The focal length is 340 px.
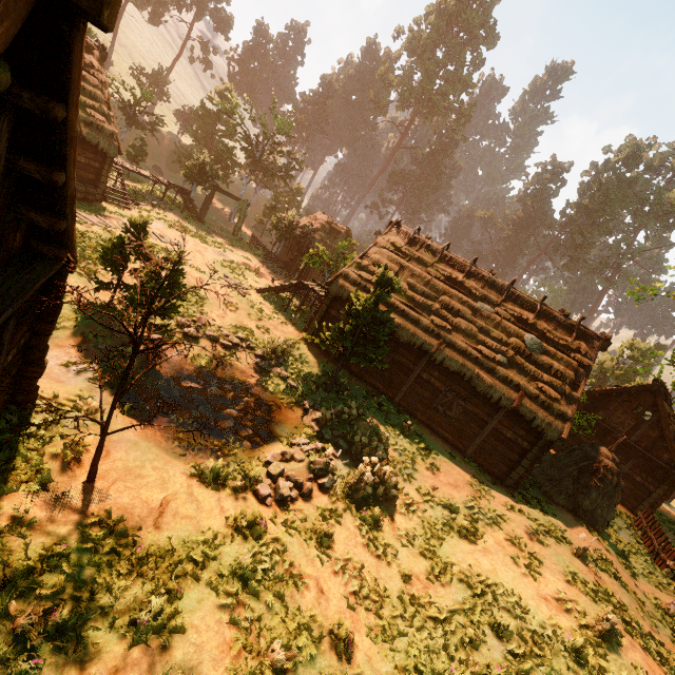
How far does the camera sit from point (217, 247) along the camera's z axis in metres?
25.8

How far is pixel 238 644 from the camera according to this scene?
18.5 feet

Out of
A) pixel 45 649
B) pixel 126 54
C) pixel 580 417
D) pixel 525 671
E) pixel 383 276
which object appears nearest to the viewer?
pixel 45 649

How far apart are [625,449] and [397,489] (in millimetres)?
20803

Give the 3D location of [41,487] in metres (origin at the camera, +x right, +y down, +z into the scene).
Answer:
(-5.74, 2.91, 6.54)

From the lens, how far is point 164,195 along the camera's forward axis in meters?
26.8

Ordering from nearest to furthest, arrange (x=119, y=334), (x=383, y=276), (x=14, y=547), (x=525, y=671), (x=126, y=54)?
(x=14, y=547)
(x=525, y=671)
(x=119, y=334)
(x=383, y=276)
(x=126, y=54)

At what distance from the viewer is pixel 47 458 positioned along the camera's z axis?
22.6 feet

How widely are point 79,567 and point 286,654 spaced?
151 inches

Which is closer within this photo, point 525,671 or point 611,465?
point 525,671

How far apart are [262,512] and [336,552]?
7.13ft

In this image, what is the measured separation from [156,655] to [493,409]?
555 inches

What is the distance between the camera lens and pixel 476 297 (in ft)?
57.4

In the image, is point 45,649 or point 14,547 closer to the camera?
point 45,649

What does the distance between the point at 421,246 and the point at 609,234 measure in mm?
60097

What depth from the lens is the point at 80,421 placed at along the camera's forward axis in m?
8.04

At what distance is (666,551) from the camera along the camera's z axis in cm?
1605

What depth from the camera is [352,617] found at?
726 centimetres

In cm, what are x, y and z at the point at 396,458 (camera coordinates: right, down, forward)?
(232, 478, 1337)

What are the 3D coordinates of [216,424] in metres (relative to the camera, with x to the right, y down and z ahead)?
(-4.11, 2.96, 11.48)

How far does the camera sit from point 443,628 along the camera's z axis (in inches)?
296

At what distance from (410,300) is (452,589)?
11.8 m

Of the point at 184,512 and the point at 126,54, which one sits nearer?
the point at 184,512
